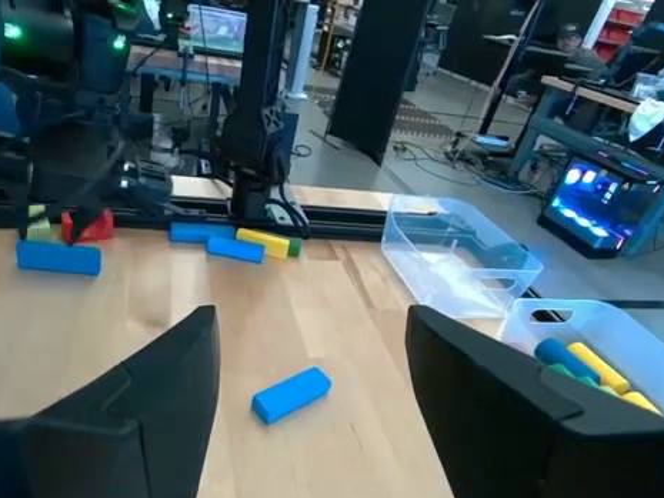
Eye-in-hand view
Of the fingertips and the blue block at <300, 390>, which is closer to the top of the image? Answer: The fingertips are nearer the top of the image than the blue block at <300, 390>.
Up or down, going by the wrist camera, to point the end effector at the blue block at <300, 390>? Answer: Shift down, then it points at the blue block at <300, 390>.
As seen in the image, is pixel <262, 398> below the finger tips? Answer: Yes.
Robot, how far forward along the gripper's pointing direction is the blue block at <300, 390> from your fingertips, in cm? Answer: I'd say 25.9 centimeters.
